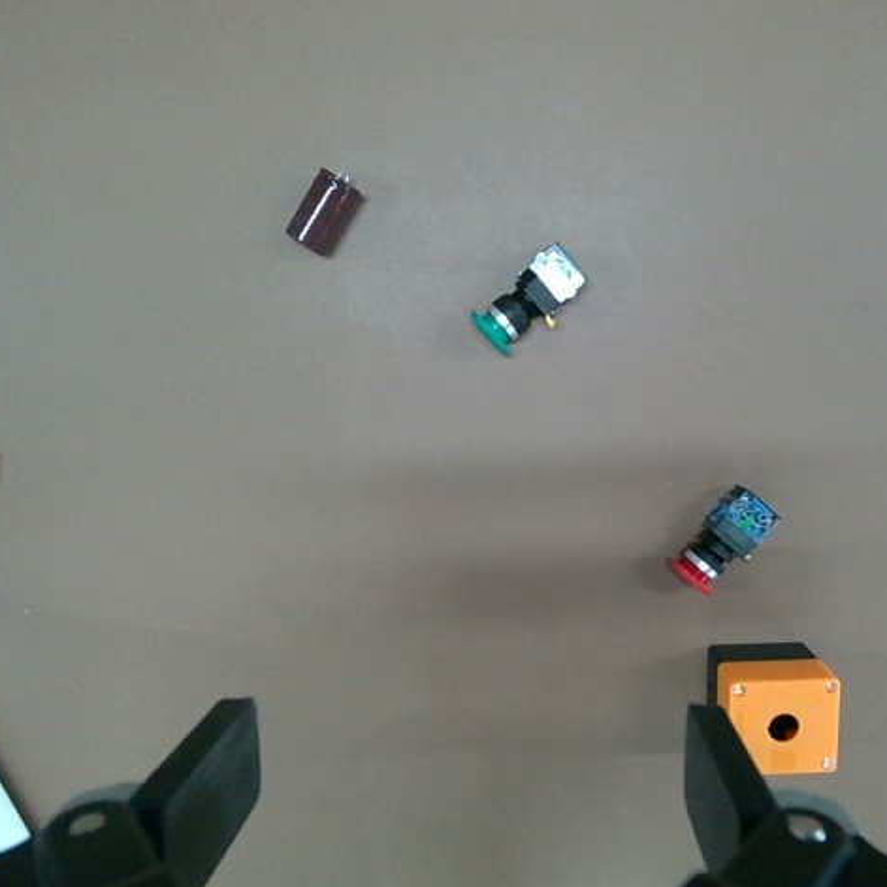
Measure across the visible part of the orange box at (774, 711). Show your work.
True size ≈ 9.0 cm
Edges: (774, 645), (774, 773)
Size in the image = 773 - 645 = 128 px
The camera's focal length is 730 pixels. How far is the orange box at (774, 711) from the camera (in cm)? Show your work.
Distance from the camera = focal length · true size / size in the image = 730 · 9.0 / 128 = 51.3 cm
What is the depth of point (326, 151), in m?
0.502
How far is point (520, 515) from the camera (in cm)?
54.3
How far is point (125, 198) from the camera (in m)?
0.507
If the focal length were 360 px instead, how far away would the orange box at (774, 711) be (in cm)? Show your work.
Distance from the camera = focal length · true size / size in the image = 360 · 9.0 / 128 = 25.3 cm
